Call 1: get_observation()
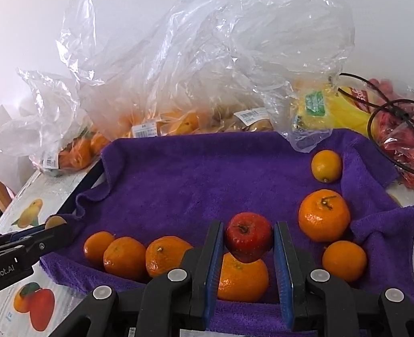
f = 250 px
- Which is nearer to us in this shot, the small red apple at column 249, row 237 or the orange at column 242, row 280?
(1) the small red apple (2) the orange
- 1
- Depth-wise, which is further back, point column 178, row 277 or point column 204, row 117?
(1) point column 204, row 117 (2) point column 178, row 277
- 1
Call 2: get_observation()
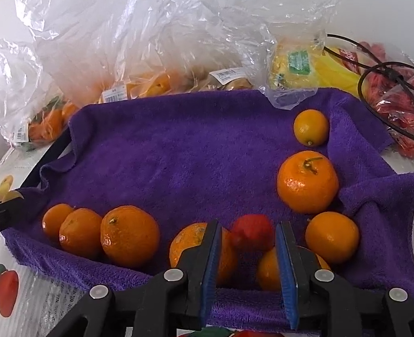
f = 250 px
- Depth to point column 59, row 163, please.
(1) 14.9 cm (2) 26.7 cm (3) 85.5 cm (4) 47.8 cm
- 2
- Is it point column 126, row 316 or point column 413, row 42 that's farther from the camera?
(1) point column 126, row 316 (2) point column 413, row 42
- 2
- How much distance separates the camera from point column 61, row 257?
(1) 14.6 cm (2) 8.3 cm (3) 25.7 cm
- 1
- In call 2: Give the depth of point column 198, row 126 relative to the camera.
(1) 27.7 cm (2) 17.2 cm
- 1
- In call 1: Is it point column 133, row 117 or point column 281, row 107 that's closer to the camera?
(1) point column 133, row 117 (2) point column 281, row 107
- 2
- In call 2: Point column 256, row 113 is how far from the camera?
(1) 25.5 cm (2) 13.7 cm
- 1
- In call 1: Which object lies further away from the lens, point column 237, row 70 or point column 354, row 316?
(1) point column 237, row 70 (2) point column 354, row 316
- 1
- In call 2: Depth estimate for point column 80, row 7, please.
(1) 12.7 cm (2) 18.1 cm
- 2
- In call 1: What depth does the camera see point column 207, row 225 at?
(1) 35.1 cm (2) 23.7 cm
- 2
